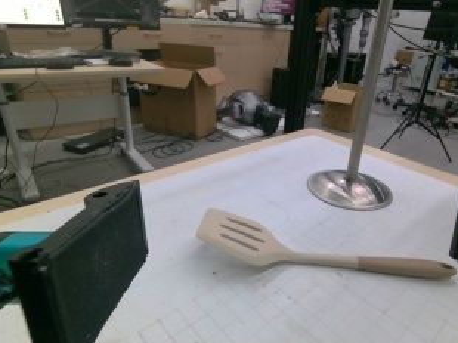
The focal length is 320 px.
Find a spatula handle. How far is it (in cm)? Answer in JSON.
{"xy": [412, 268], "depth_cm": 37.7}
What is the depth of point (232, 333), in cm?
29.8
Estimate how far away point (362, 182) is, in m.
0.581
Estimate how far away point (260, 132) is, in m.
2.531
